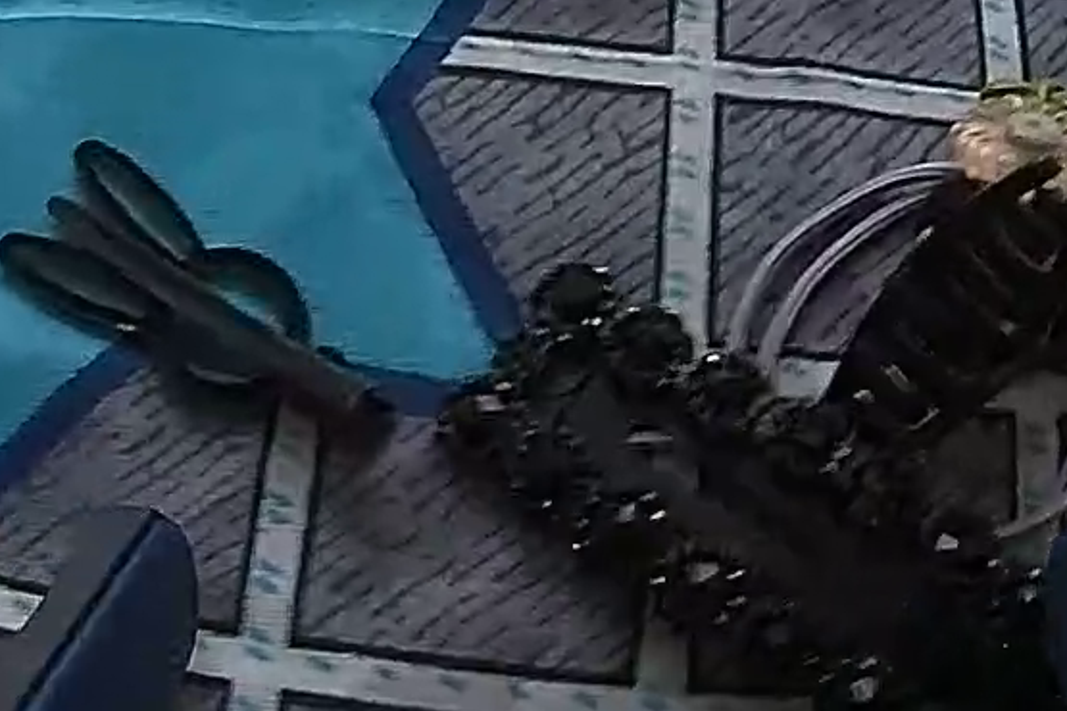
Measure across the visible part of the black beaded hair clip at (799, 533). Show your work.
Physical span ≈ 2.9 cm
Edges: (716, 647), (876, 430)
Span in pixels = √((876 − 716)² + (647 − 430)²) = 270 px
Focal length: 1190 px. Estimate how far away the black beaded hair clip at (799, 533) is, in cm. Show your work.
Distance = focal length × physical span / span in pixels = 1190 × 2.9 / 270 = 12.8 cm
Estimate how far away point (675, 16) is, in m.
0.157
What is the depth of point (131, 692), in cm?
9.7
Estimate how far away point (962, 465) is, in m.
0.131
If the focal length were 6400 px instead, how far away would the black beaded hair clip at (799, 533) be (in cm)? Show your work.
Distance = focal length × physical span / span in pixels = 6400 × 2.9 / 270 = 68.7 cm
